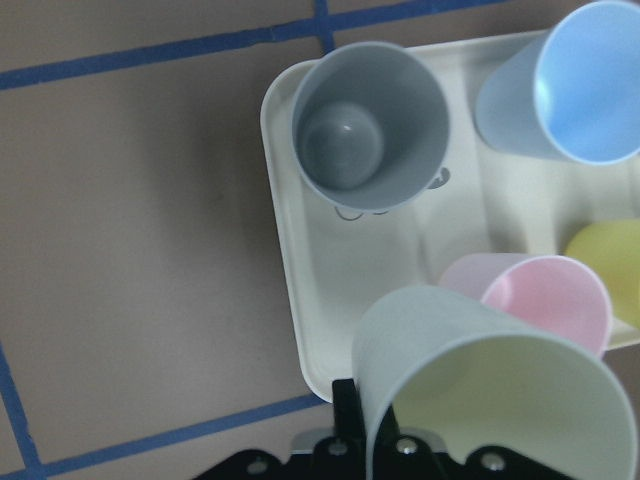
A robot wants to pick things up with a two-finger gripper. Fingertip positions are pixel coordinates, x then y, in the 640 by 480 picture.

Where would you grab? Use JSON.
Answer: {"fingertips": [[320, 49], [393, 216]]}

